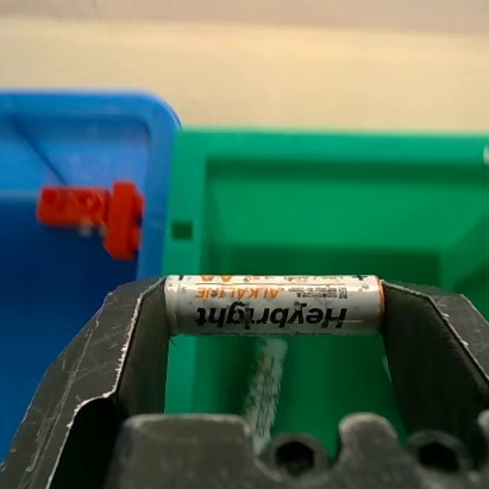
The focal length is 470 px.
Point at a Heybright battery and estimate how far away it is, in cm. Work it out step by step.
Location: (275, 305)
Edge pixels: (165, 305), (383, 305)
Size in the image = 383 - 165 = 218 px
Actual size ~ 4.6 cm
Distance = focal length * actual size / size in the image = 470 * 4.6 / 218 = 9.9 cm
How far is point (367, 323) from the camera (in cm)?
10.0
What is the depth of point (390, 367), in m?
0.10
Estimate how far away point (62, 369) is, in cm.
6.5
